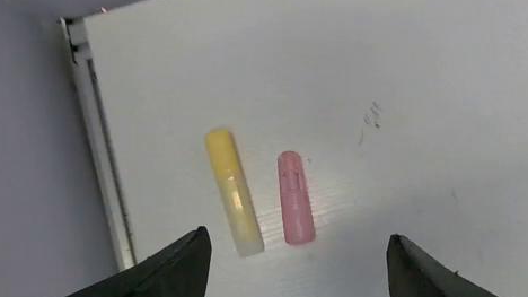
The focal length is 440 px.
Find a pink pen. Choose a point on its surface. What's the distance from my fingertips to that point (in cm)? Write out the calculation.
Where the fingertips would meet: pixel (299, 243), depth ≈ 14.9 cm
Pink pen: pixel (299, 232), depth ≈ 40.4 cm
Forward = object depth - fingertip depth = 40.4 - 14.9 = 25.5 cm
Right of the fingertips ≈ -1.0 cm
Down from the fingertips ≈ 2.0 cm
Distance = sqrt(forward^2 + right^2 + down^2) = sqrt(25.5^2 + (-1.0)^2 + 2.0^2) = 25.6 cm
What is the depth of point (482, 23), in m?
0.418
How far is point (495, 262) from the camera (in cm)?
40.0
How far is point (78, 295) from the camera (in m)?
0.090
